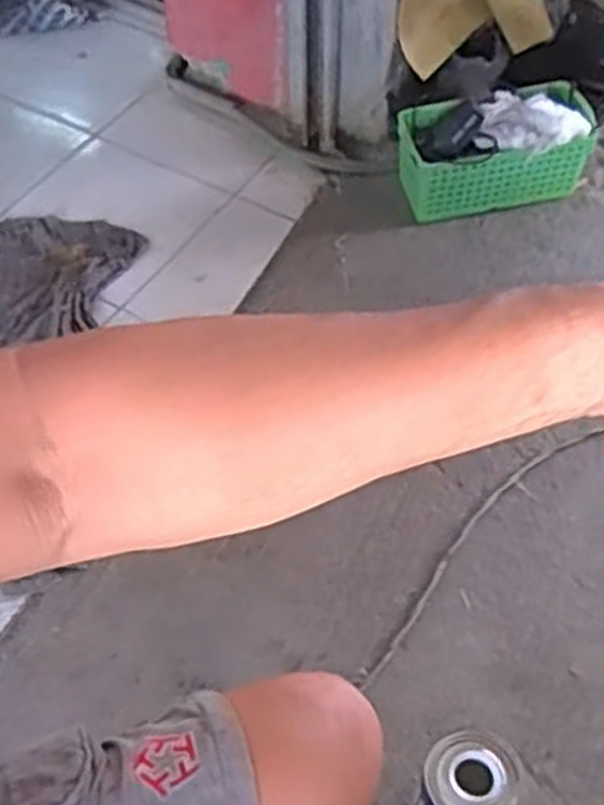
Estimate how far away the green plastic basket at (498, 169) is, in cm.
148.7
